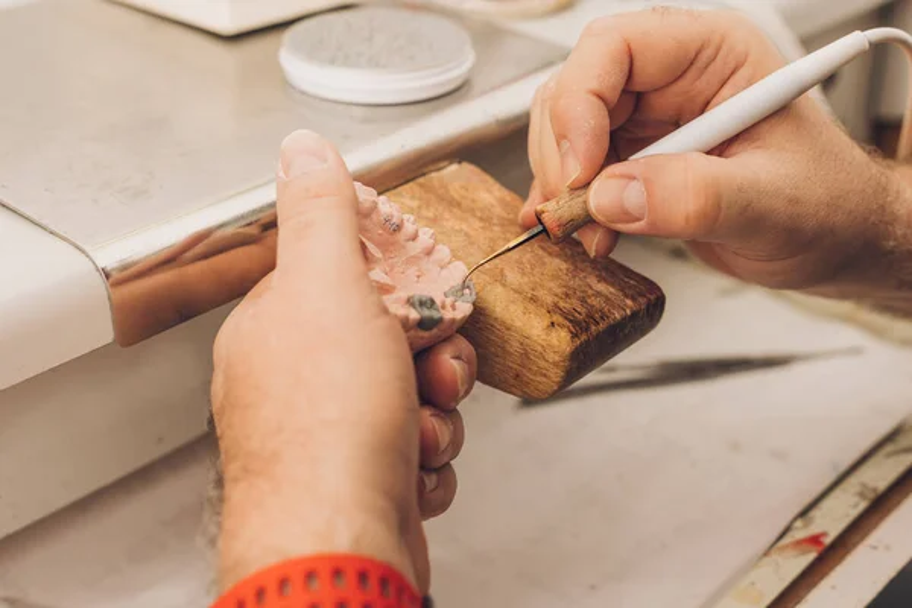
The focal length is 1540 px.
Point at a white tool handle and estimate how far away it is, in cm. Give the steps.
Position in the image: (759, 99)
Opposite edges: (631, 157), (868, 41)
Span in the image = √((868 - 631)² + (157 - 41)²) = 264 px
True span ≈ 10.3 cm
Depth = focal length · true span / span in the image = 1540 · 10.3 / 264 = 60.1 cm
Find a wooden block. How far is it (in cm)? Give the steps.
Position in the image: (529, 288)
Opposite edges: (414, 181), (605, 361)
Span in the image = √((605 - 414)² + (361 - 181)²) = 262 px
True span ≈ 10.2 cm
Depth = focal length · true span / span in the image = 1540 · 10.2 / 262 = 60.0 cm
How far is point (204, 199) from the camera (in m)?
0.612
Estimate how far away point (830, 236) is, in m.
0.673
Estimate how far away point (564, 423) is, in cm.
71.5
